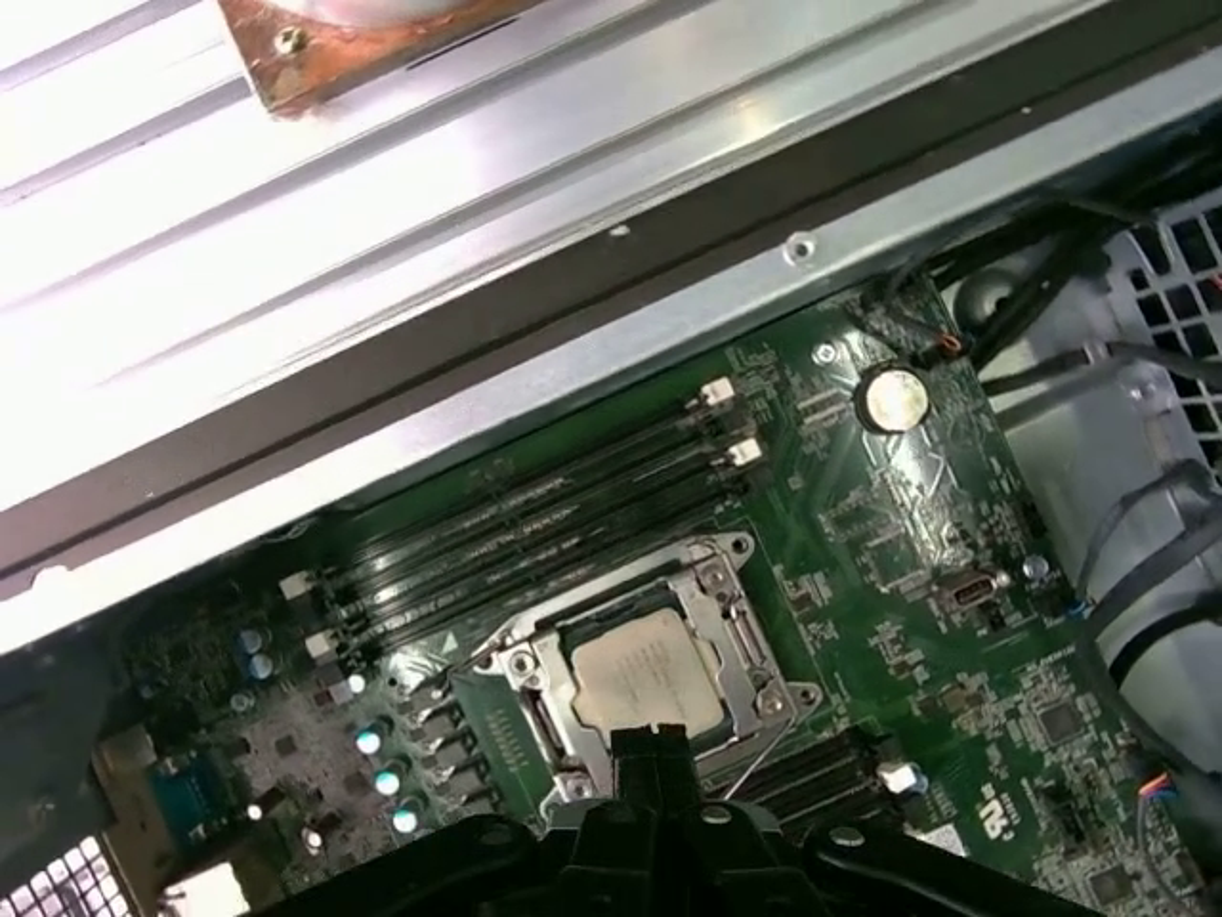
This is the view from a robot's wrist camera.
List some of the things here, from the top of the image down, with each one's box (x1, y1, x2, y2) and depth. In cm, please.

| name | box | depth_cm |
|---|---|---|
| copper heatsink | [218, 0, 542, 117] | 26.6 |
| black cable | [848, 254, 964, 365] | 25.2 |
| green motherboard | [124, 283, 1161, 917] | 25.4 |
| black cable | [1107, 342, 1222, 390] | 24.3 |
| black cable | [981, 350, 1090, 397] | 26.7 |
| black cable | [1075, 460, 1216, 602] | 26.2 |
| black cable | [1075, 512, 1222, 779] | 19.3 |
| black cable | [1109, 596, 1222, 686] | 25.7 |

